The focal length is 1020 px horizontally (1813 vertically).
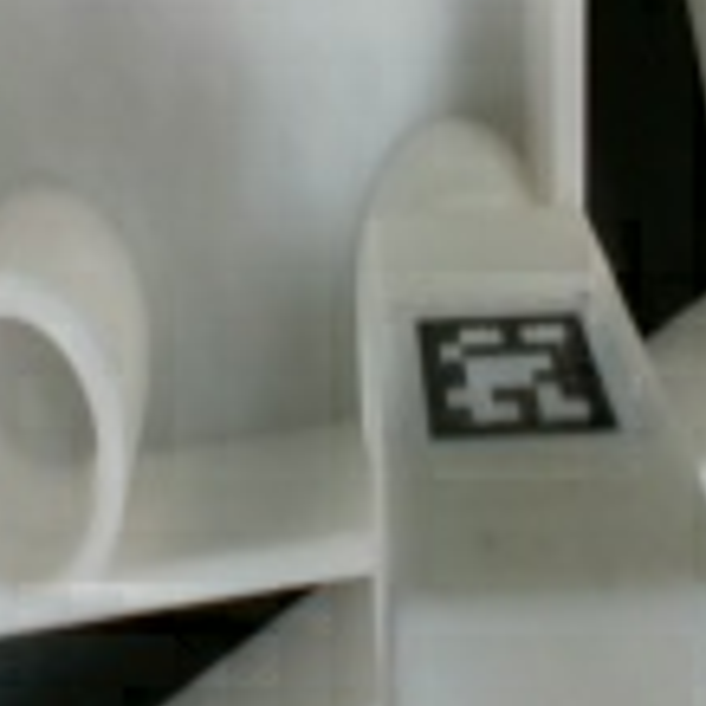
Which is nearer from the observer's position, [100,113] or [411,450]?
[411,450]

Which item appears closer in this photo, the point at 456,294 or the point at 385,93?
the point at 456,294

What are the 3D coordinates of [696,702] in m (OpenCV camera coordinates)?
(0.031, 0.018, 0.092)

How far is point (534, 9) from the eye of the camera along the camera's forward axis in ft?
0.521

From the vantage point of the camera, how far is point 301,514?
0.164m

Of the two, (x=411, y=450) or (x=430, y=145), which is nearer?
(x=411, y=450)

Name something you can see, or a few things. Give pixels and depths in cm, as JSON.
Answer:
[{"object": "seat", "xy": [191, 42], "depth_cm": 16.8}]

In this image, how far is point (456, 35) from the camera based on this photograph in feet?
0.553

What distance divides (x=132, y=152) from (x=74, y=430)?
30 mm

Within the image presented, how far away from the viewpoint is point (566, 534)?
9.6 cm

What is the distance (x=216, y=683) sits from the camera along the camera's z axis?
7.51 inches

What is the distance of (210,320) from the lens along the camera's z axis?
177 mm

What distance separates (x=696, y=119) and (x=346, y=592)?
0.075 meters

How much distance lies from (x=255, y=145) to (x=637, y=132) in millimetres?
64

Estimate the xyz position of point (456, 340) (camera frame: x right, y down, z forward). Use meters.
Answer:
(0.012, -0.001, 0.123)

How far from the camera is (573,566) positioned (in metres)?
0.093

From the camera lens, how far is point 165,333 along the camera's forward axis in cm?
17.8

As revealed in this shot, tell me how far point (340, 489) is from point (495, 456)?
0.064m
